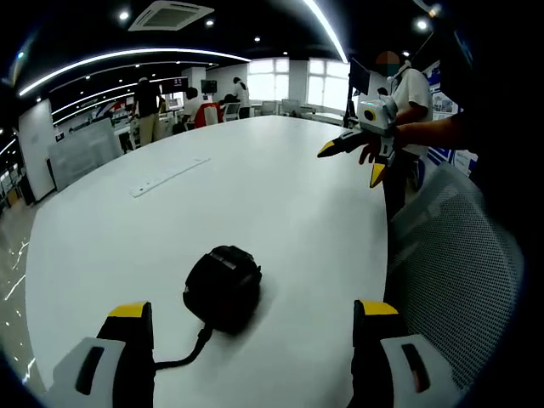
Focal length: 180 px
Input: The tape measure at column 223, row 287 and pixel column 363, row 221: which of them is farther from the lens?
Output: pixel column 363, row 221
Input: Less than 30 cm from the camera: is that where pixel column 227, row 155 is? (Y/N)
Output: N
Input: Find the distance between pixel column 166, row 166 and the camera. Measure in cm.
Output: 56.9 cm
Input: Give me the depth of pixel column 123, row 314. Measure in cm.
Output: 7.4 cm
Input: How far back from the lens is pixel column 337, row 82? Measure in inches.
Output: 151.8 in
